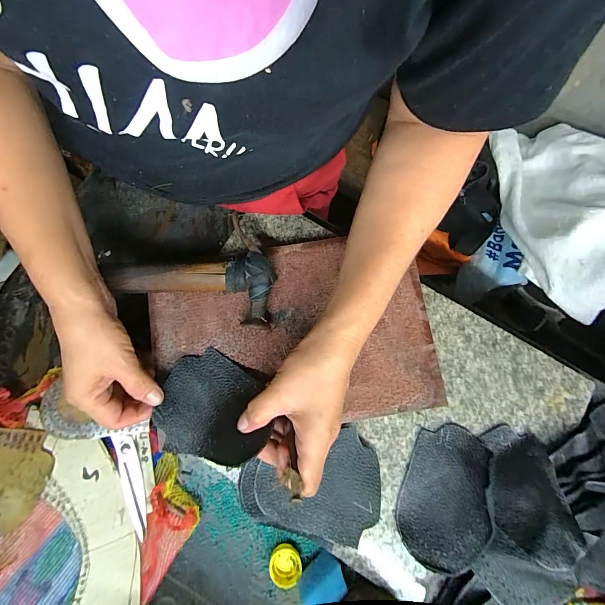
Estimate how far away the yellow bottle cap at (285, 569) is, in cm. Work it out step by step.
Opposite edges: (286, 542), (286, 590)
Actual span ≈ 4.6 cm
Span in the image = 590 - 542 = 48 px
Focal length ≈ 340 px
Distance = focal length × actual span / span in the image = 340 × 4.6 / 48 = 32.6 cm
